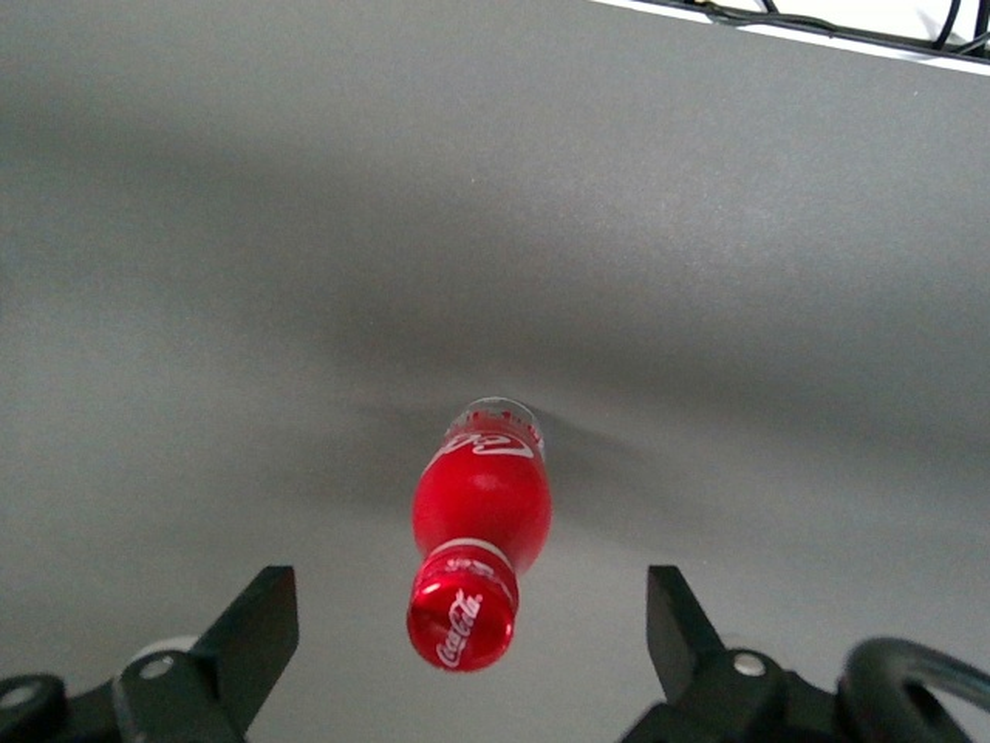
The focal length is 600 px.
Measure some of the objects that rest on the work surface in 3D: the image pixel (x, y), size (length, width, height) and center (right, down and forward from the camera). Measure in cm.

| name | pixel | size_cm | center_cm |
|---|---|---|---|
| red coca-cola bottle | [483, 508] | [4.3, 3.8, 18.3] | [-0.3, 4.1, 23.1] |

